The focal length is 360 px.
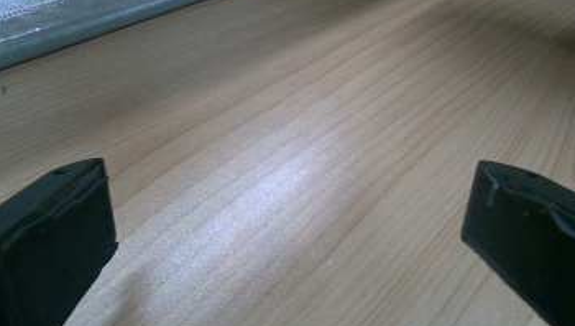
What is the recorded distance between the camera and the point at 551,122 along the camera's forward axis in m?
0.207

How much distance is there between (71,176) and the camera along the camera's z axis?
73mm

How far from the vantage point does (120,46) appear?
172 mm

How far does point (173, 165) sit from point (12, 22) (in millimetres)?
110

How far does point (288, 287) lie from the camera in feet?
0.405

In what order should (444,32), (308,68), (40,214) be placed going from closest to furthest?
(40,214), (308,68), (444,32)

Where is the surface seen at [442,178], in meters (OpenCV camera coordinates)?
(0.071, 0.007, 0.167)

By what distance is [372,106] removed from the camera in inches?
7.28

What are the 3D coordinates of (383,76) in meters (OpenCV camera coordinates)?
(0.052, -0.047, 0.200)

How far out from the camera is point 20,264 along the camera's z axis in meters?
0.056

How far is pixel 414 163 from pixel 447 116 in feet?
0.139

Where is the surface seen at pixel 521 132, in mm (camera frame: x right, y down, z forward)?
(124, -16, 197)

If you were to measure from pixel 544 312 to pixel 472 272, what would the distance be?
0.074 metres

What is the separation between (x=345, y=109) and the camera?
0.589 feet

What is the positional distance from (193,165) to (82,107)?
0.180 feet

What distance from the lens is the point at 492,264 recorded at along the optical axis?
0.085 meters

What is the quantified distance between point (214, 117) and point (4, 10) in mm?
117

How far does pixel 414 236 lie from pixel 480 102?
0.335ft

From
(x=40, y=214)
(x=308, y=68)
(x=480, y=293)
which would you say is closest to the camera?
(x=40, y=214)

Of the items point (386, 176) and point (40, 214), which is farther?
point (386, 176)

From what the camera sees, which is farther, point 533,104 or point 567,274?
point 533,104

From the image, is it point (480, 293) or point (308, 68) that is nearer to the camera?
point (480, 293)

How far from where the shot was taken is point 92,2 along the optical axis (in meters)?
0.183
